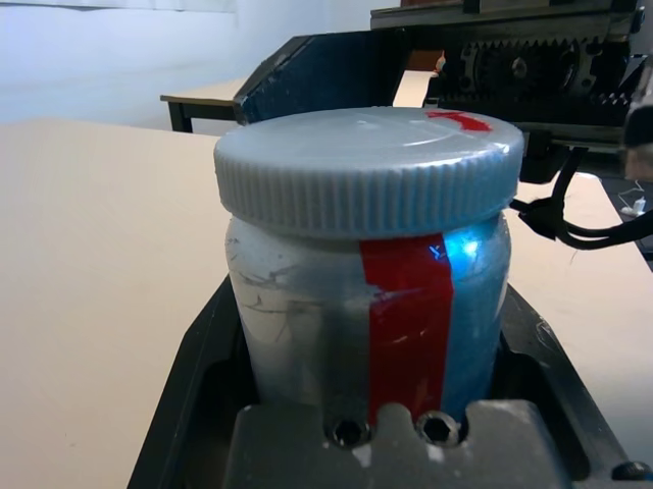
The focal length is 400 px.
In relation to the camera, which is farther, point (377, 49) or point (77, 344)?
point (77, 344)

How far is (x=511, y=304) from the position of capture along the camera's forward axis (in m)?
0.092

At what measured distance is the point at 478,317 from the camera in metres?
0.071

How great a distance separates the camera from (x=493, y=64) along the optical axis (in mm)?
130

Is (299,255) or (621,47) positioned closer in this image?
(299,255)

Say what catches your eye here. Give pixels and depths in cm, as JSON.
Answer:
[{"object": "bottle", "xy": [366, 306], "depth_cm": 6.6}]

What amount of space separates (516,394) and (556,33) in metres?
0.103

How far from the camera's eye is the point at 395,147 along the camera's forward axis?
67 millimetres

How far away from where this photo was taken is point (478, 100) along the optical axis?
136mm

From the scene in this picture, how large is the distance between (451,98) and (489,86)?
0.013m

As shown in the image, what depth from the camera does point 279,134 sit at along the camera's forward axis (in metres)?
0.077

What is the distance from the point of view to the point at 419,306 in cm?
6.6

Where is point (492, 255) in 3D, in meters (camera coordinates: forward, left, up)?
(0.070, -0.029, -0.002)

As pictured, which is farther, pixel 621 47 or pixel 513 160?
pixel 621 47

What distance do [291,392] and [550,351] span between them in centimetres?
5.1

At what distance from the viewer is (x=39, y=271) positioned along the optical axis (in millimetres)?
326

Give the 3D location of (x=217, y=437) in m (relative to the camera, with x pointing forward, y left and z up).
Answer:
(0.077, 0.021, -0.037)

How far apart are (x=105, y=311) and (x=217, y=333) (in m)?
0.247
